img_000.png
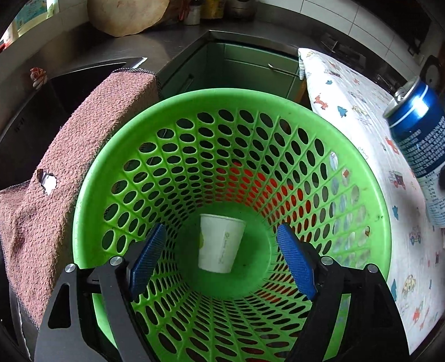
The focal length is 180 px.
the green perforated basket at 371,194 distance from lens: 13.0 centimeters
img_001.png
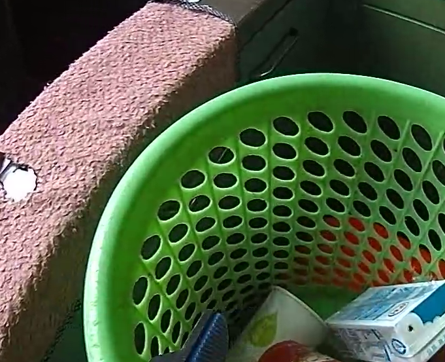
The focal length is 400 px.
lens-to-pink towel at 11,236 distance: 20.4 centimeters
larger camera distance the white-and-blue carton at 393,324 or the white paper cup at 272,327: the white paper cup
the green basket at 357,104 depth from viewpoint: 24.3 centimeters
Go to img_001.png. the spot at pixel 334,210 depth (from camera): 30.9 centimeters
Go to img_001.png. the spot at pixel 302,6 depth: 51.5 centimeters
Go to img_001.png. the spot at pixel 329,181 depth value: 28.7 centimeters
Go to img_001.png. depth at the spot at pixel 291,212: 30.7 centimeters
